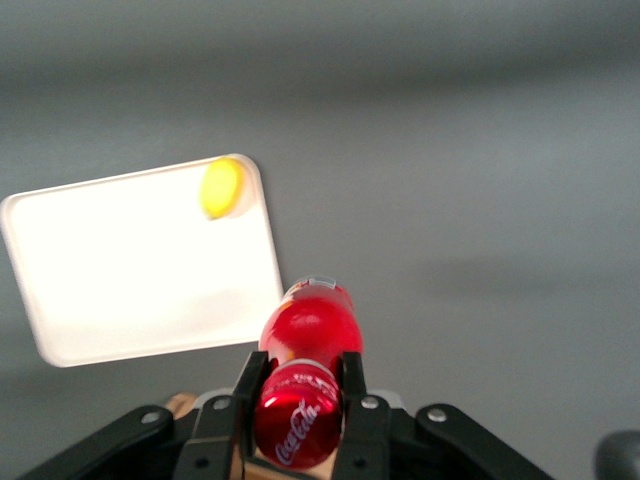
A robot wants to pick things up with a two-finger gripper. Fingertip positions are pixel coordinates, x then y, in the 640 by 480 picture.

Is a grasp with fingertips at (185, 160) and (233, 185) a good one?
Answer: No

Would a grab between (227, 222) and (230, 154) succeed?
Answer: Yes

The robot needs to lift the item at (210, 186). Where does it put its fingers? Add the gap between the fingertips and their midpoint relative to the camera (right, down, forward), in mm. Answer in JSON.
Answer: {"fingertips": [[196, 174], [255, 199]], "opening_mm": 86, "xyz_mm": [-131, -72, 515]}

